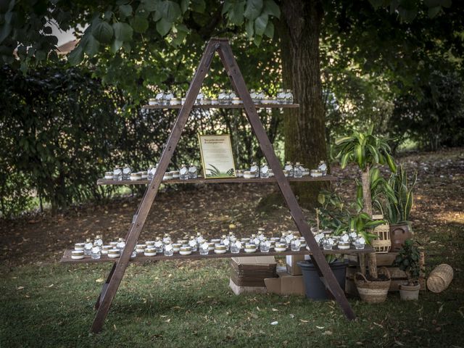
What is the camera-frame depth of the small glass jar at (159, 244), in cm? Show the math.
Edges: (158, 236), (159, 252)
Actual span parallel to the image plane ≈ 13.3 cm
Span in the image = √((159 - 158)² + (252 - 236)²) = 16 px
Focal length ≈ 560 px
Depth = focal length · actual span / span in the image = 560 · 13.3 / 16 = 465.5 cm
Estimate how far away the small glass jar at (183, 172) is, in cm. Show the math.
Edges: (183, 163), (184, 179)
Actual span parallel to the image plane ≈ 12.7 cm
Span in the image = √((184 - 183)² + (179 - 163)²) = 16 px
Depth = focal length · actual span / span in the image = 560 · 12.7 / 16 = 444.5 cm
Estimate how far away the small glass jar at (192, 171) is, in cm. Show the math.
Edges: (192, 164), (192, 178)
Actual span parallel to the image plane ≈ 11.3 cm
Span in the image = 178 - 164 = 14 px
Depth = focal length · actual span / span in the image = 560 · 11.3 / 14 = 452.0 cm
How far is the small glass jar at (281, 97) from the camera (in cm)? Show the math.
Edges: (280, 88), (280, 103)
Actual span parallel to the image plane ≈ 12.8 cm
Span in the image = 103 - 88 = 15 px
Depth = focal length · actual span / span in the image = 560 · 12.8 / 15 = 477.9 cm
